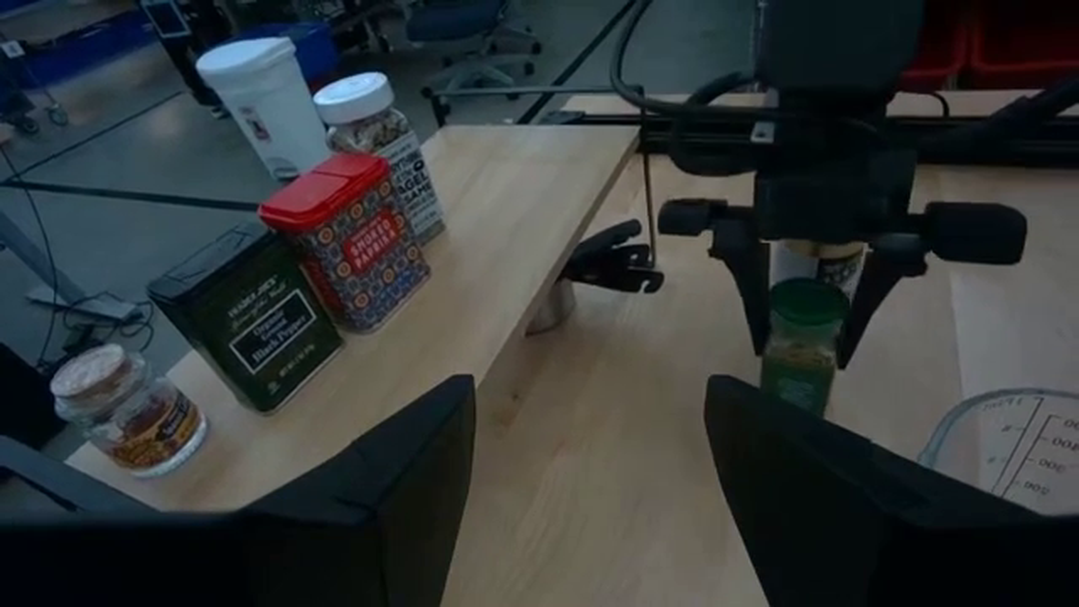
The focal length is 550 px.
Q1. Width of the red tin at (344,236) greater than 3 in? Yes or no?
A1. No

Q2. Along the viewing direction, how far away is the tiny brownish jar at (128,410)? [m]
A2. ~0.251 m

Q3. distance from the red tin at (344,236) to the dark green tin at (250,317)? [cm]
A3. ~6.1 cm

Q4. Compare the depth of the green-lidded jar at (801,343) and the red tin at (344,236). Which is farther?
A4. The green-lidded jar

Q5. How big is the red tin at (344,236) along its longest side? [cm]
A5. ~8.9 cm

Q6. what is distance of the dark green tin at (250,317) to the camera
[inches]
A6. ~10.5 in

